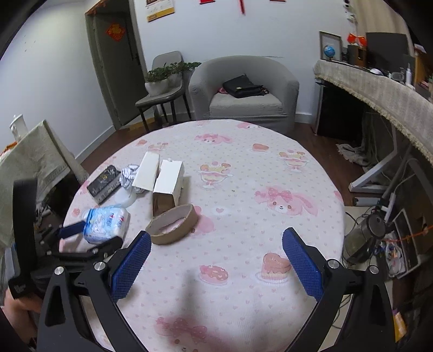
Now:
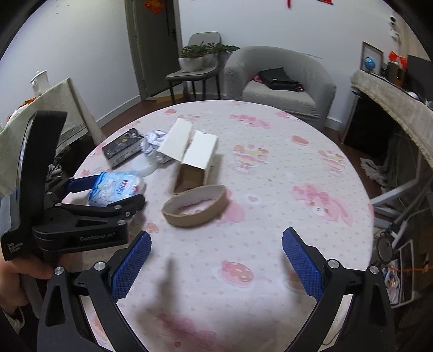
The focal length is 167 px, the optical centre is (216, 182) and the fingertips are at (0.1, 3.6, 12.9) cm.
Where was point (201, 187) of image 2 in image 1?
[173, 208]
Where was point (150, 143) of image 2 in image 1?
[127, 178]
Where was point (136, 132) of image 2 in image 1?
[114, 168]
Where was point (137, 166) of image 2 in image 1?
[120, 198]
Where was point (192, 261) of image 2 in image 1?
[176, 270]
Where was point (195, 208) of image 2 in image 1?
[172, 227]
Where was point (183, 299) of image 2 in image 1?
[174, 302]
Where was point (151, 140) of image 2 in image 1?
[127, 175]
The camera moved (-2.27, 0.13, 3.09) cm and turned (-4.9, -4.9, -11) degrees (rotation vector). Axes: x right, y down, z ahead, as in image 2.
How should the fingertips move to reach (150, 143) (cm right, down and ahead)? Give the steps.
Same point in image 1: (127, 178)
Lens distortion: too large to triangulate
Depth ≈ 20.0 cm
Right of the camera ≈ -8.4 cm
Down from the camera ≈ -5.1 cm
Offset = (right, down, depth) − fingertips = (-8.4, -5.1, 20.0) − (0.1, 3.6, 12.9) = (-8.5, -8.7, 7.1) cm
Would the fingertips close on that exact spot? no
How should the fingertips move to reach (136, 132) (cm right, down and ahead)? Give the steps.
Same point in image 1: (114, 168)
Lens distortion: too large to triangulate
Depth ≈ 25.7 cm
Right of the camera ≈ -13.8 cm
Down from the camera ≈ -8.8 cm
Offset = (right, down, depth) − fingertips = (-13.8, -8.8, 25.7) − (0.1, 3.6, 12.9) = (-13.9, -12.4, 12.8) cm
Would the fingertips close on that exact spot? no
